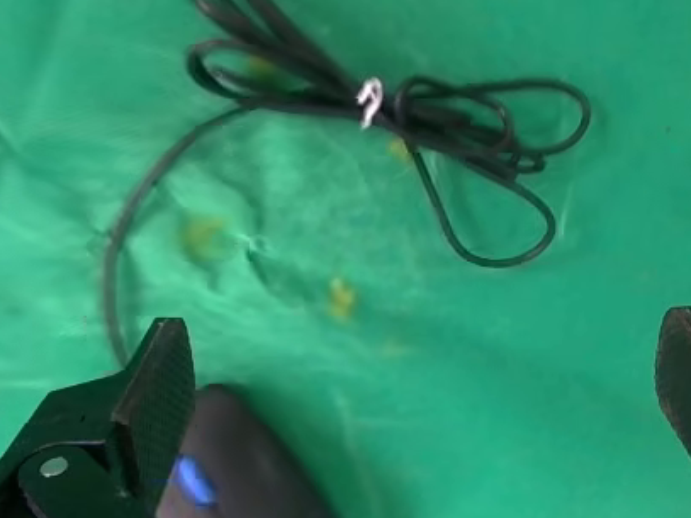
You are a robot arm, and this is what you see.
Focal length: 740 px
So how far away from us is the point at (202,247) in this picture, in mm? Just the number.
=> 238
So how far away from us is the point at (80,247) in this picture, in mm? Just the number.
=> 226
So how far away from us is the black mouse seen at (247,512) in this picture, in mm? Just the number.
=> 252
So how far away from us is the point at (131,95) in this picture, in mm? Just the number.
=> 218
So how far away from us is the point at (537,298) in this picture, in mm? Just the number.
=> 286
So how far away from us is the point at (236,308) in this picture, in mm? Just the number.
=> 248
